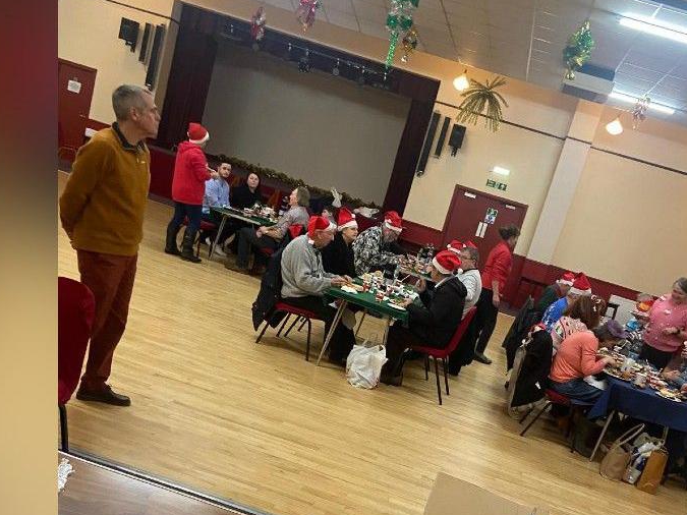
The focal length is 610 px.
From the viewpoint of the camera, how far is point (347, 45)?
10662mm

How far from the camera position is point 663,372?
5.38 m

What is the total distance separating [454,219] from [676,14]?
582 centimetres

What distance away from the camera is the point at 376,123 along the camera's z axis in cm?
1130

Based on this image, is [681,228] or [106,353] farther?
[681,228]

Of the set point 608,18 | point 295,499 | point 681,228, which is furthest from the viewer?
point 681,228

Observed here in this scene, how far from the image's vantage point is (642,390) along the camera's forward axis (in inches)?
184

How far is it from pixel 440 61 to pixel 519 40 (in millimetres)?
2898

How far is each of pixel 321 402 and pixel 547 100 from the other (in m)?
7.58

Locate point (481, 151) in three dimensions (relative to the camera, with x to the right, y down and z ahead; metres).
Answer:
(2.37, -1.82, 10.29)

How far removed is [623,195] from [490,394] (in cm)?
569

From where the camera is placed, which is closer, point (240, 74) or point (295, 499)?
point (295, 499)

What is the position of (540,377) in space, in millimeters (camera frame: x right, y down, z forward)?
(1624, 985, 4910)

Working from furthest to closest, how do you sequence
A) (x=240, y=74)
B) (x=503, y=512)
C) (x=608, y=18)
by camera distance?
(x=240, y=74)
(x=608, y=18)
(x=503, y=512)

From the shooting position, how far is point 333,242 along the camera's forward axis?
5736mm

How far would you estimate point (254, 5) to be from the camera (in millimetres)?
10772

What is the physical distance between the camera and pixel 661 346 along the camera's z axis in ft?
19.8

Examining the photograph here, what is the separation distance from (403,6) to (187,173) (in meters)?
3.27

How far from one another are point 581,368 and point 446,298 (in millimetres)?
1228

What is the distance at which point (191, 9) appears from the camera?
1086 centimetres

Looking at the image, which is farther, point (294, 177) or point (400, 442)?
point (294, 177)

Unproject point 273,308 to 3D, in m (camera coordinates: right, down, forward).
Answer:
(-0.56, 0.41, 5.03)

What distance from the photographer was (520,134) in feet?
33.2
